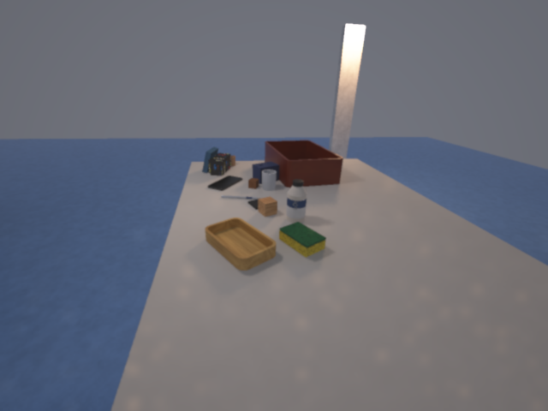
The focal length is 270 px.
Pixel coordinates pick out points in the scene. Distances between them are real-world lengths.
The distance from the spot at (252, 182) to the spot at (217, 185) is 13 cm.
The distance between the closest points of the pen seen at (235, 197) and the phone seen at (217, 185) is 6 cm.
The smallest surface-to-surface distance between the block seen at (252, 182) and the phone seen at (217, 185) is 6 cm.
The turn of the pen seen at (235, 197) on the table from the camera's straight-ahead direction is 87 degrees.
